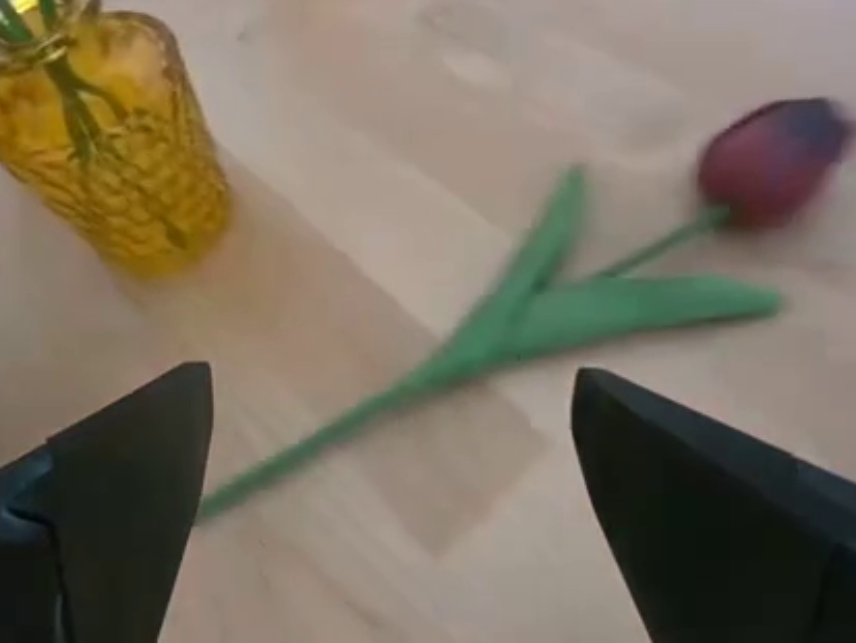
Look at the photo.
Which direction, left or right as seen in the image, should the maroon flower @ column 772, row 156 be nudged to get it farther from the yellow vase?
=> right
Would pulling the maroon flower @ column 772, row 156 toward the yellow vase mean dragging it to the left in the image?
=> yes
If a gripper carried one of them right in front of its camera, which would leave less of the scene visible, the yellow vase or the maroon flower @ column 772, row 156?
=> the yellow vase
If you rescaled a life-size picture of the maroon flower @ column 772, row 156 to the real size of the yellow vase, would it get bigger?
=> yes
